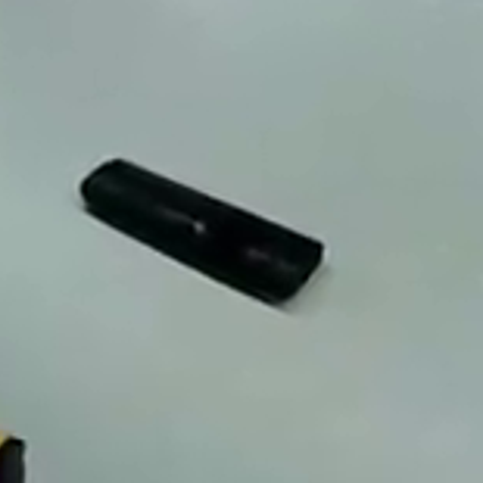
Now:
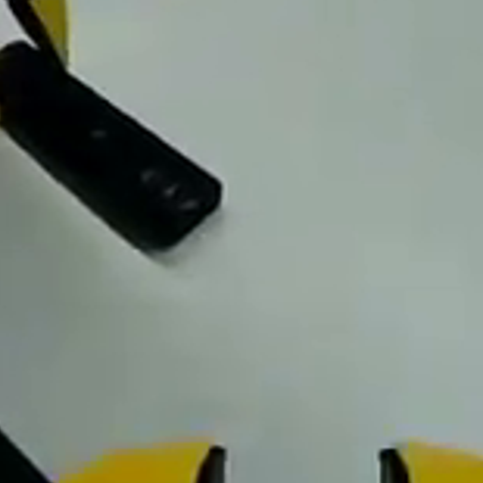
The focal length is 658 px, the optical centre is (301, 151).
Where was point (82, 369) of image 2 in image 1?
out of view
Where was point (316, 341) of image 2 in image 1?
out of view
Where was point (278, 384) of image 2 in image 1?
out of view
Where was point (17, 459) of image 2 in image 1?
out of view
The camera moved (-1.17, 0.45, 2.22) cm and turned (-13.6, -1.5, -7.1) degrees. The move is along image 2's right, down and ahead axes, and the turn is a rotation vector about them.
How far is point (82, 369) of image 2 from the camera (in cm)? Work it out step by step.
In image 1: out of view, so can't triangulate
Depth ≈ 23.0 cm
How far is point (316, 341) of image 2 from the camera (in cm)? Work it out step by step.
In image 1: out of view, so can't triangulate
Depth ≈ 24.1 cm
